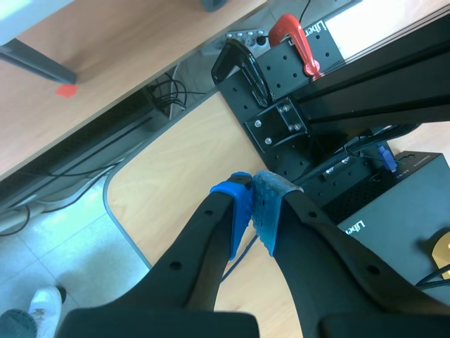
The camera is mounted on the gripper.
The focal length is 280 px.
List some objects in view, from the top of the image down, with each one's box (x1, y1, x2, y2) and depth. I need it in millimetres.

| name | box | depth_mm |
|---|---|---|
| red clamp | [269, 13, 320, 77] | 400 |
| white power strip | [201, 30, 270, 58] | 1078 |
| black clamp | [212, 39, 274, 108] | 400 |
| red sticker | [56, 84, 78, 98] | 400 |
| white shoe | [28, 287, 62, 338] | 981 |

